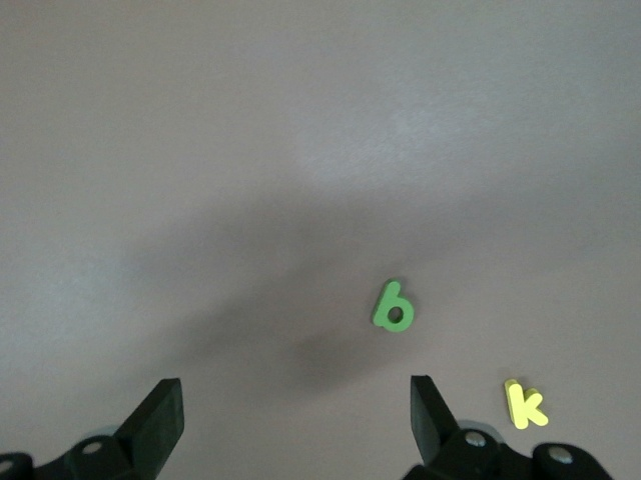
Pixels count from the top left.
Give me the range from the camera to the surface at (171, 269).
0.266 meters
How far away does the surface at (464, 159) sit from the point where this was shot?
0.245 meters
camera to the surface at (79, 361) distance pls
0.280 meters
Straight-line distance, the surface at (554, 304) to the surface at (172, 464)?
0.296 meters
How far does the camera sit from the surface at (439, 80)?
0.239 meters
